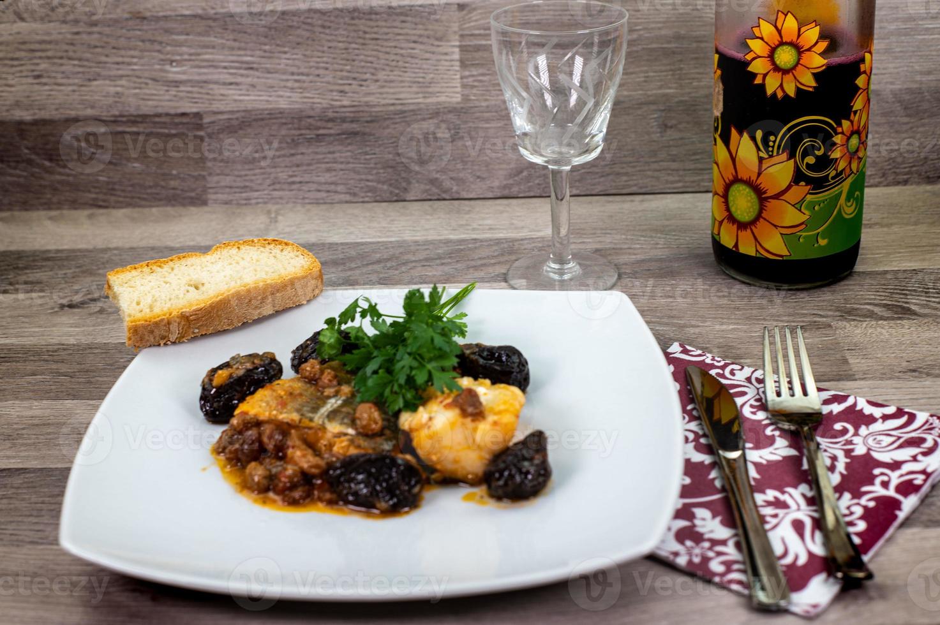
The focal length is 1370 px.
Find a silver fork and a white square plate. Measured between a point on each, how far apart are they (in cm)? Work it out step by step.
Silver fork: pixel (806, 423), depth ≈ 63.2 cm
White square plate: pixel (421, 548), depth ≈ 56.0 cm
Offset in the image plane ≈ 18.1 cm
Depth offset = 63.2 - 56.0 = 7.2 cm
Total distance = √(offset in the image plane² + depth offset²) = √(18.1² + 7.2²) = 19.5 cm
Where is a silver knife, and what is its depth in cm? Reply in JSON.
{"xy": [739, 488], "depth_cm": 58.6}
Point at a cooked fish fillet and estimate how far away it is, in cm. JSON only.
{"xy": [316, 414], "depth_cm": 62.7}
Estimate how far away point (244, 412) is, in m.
0.628
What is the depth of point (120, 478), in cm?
59.9
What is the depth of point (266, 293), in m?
0.739
